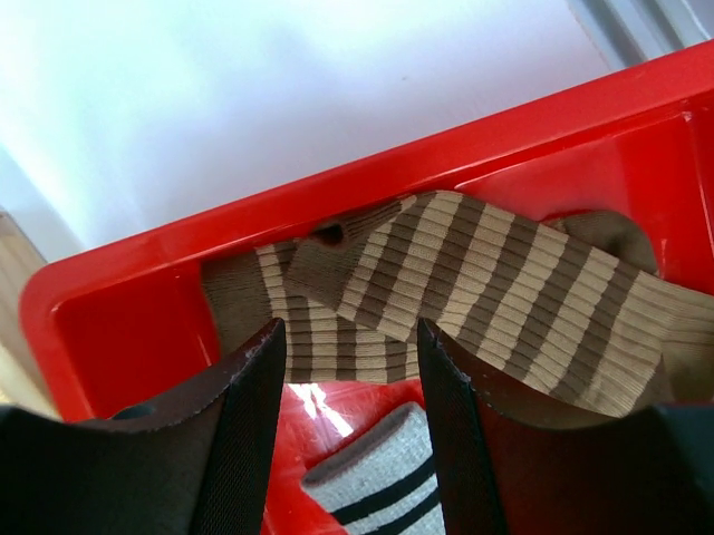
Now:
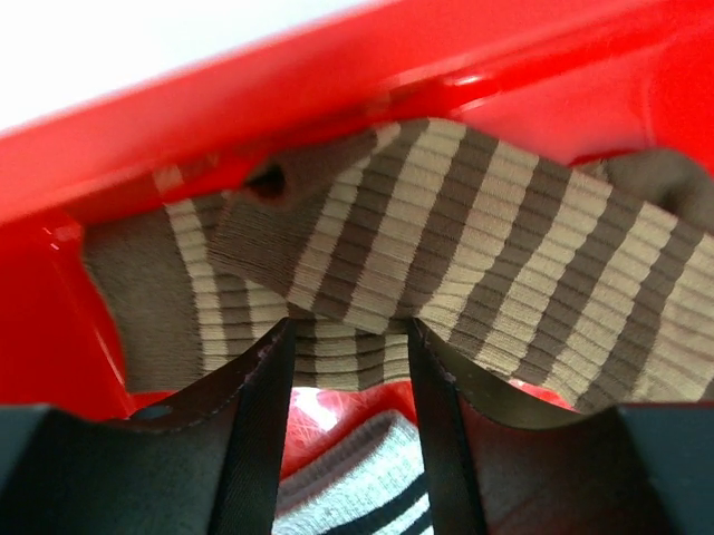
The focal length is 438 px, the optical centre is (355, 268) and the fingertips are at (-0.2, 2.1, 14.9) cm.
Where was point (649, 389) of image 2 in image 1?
[601, 384]
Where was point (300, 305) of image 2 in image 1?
[346, 318]
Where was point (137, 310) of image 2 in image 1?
[233, 321]
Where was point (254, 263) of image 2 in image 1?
[315, 286]
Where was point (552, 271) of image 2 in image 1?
[529, 295]
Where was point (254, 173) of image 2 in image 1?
[318, 226]
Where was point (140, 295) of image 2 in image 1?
[235, 311]
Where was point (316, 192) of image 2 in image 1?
[359, 238]
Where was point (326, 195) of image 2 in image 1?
[366, 240]
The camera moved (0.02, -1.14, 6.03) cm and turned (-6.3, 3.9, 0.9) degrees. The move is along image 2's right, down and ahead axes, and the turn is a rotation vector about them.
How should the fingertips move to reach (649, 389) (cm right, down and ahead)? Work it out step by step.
Match in image 1: (601, 384)
Lens distortion: small
Corrected for the turn = (601, 384) rotated by (6.3, -3.9, -0.9) degrees = (560, 327)
Disparity in x = 560 - 649 = -89 px
Pixels from centre = 560 - 355 = 205 px
Depth = (focal length · move right - pixels from centre · move ahead) / disparity = (438 · 0.02 - 205 · 6.03) / (-89) = (8.76 - 1236.15) / (-89) = -1227.39 / (-89) = 13.8 cm
Right of the camera ≈ 9.4 cm
Down from the camera ≈ 3.9 cm
Offset = (right, down, depth) - fingertips = (9.4, 3.9, 13.8) - (-0.2, 2.1, 14.9) = (9.6, 1.8, -1.1) cm
Between the fingers? no
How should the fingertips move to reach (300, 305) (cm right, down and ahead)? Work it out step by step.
Match in image 1: (346, 318)
Lens distortion: small
Corrected for the turn = (346, 318) rotated by (6.3, -3.9, -0.9) degrees = (317, 270)
Disparity in y = 270 - 305 = -35 px
Pixels from centre = 270 - 268 = 2 px
Depth = (focal length · move down - pixels from centre · move ahead) / disparity = (438 · (-1.14) - 2 · 6.03) / (-35) = (-499.32 - 12.06) / (-35) = -511.38 / (-35) = 14.6 cm
Right of the camera = (x - centre x) · depth / focal length = (300 - 355) · 14.6 / 438 = -1.8 cm
Down from the camera = (y - centre y) · depth / focal length = (305 - 268) · 14.6 / 438 = 1.2 cm
Offset = (right, down, depth) - fingertips = (-1.8, 1.2, 14.6) - (-0.2, 2.1, 14.9) = (-1.6, -0.9, -0.3) cm
Between the fingers? yes
